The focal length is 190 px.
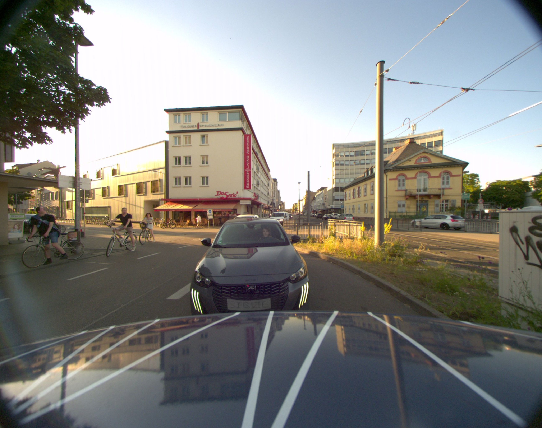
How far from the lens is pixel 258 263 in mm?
2938

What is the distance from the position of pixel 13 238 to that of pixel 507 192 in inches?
4605

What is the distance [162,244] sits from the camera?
34.9 ft

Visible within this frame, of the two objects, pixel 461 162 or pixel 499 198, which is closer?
pixel 461 162

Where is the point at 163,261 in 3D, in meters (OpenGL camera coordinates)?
(-3.90, -1.65, -6.86)

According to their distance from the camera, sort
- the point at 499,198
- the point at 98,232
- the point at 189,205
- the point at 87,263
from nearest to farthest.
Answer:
the point at 87,263, the point at 98,232, the point at 189,205, the point at 499,198

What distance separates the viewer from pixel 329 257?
6625 millimetres

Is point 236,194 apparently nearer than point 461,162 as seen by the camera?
Yes

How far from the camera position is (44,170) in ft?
175

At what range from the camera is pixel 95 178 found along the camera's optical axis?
1430 inches

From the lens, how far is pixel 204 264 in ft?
9.73

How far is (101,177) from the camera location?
35.2 metres

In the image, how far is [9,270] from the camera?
5.97m

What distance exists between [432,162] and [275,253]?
37.2 metres

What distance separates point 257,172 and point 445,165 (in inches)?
1210

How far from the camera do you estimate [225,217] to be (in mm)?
25343

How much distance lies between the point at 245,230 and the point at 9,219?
13664 millimetres

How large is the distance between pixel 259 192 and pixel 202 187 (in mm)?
18223

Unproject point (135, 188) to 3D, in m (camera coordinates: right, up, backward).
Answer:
(-21.60, 4.35, -30.11)

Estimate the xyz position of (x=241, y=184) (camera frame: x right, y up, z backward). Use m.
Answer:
(-4.15, 4.29, -25.52)

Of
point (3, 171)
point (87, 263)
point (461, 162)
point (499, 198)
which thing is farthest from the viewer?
point (499, 198)

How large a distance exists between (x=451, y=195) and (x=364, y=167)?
4200cm

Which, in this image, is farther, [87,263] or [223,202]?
[223,202]
